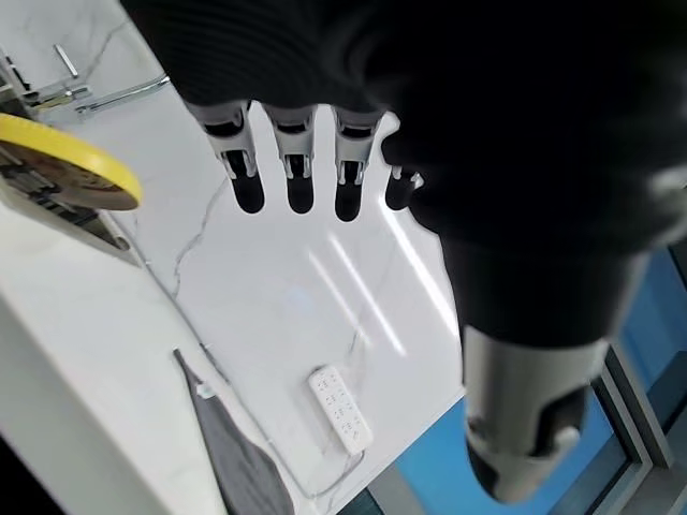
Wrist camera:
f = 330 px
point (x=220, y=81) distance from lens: 8 cm
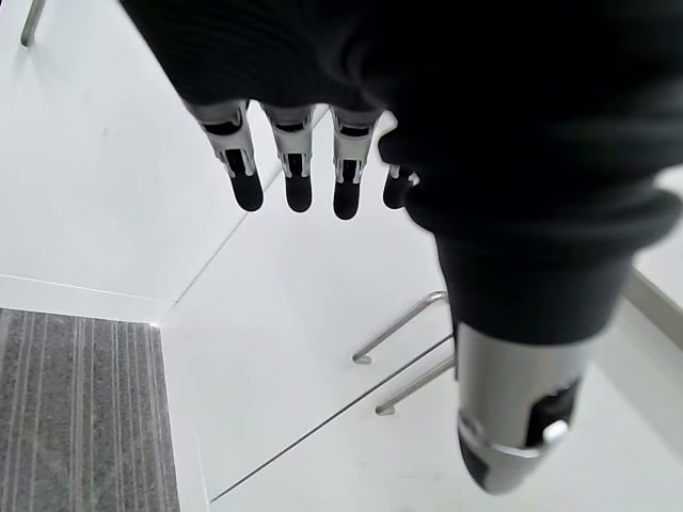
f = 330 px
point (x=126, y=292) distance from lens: 69 cm
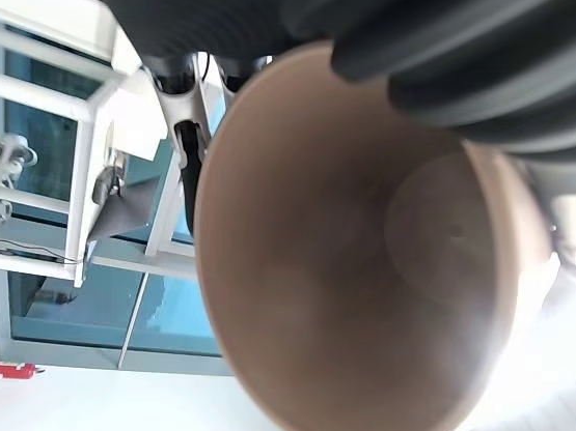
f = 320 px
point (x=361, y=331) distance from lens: 14 cm
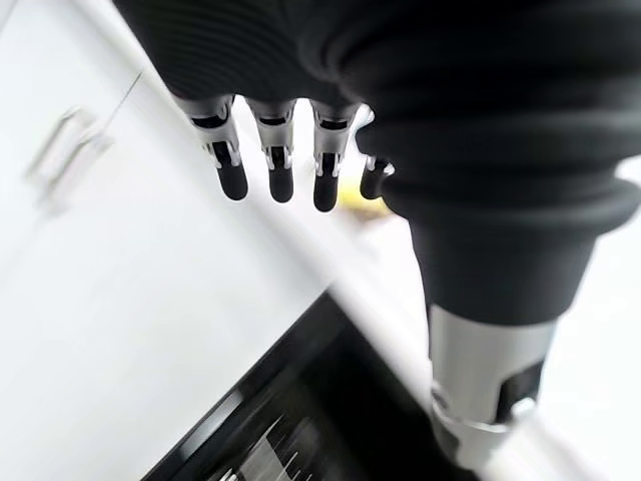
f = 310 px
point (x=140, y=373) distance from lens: 41 cm
